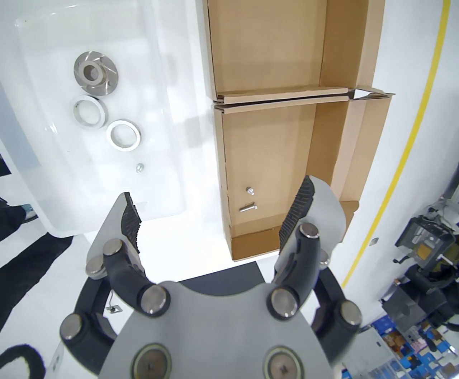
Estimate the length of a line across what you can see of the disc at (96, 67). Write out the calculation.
True size ≈ 5.6 cm
Edge pixels: (96, 51), (96, 95)
Size in pixels = 95 − 51 = 44 px
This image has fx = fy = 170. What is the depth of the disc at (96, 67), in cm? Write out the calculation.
Depth = focal length × true size ÷ size in pixels = 170 × 5.6 ÷ 44 = 21.6 cm
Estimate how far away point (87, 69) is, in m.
0.218
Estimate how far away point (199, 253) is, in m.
0.445
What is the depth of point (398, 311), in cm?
269.1
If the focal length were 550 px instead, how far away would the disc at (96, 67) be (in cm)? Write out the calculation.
Depth = focal length × true size ÷ size in pixels = 550 × 5.6 ÷ 44 = 70.0 cm
